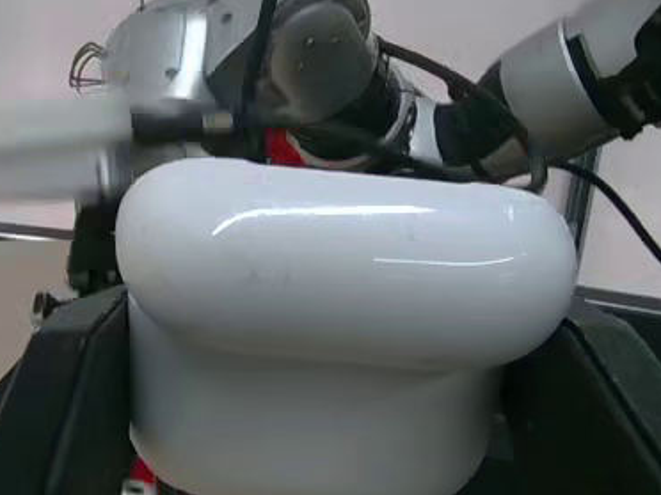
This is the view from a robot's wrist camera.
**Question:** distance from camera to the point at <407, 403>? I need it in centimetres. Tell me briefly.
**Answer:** I'd say 8.9 cm.

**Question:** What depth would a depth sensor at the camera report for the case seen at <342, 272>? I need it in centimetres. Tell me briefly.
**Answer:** About 7.5 cm from the camera.

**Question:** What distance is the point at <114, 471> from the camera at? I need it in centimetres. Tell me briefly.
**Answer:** 8.1 cm, roughly.

